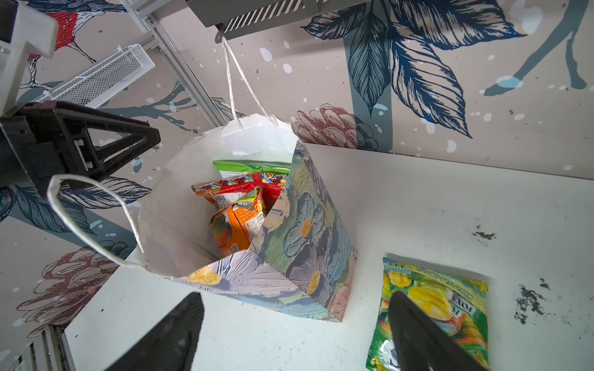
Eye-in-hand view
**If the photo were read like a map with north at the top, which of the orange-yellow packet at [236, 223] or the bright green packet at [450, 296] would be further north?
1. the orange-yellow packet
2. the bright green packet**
1.

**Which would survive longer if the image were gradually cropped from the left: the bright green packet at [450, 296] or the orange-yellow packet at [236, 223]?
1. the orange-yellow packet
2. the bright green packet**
2.

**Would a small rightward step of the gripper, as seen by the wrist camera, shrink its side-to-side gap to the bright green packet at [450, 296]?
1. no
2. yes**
2.

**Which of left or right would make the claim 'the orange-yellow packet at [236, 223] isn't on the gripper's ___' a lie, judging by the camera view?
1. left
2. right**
1.

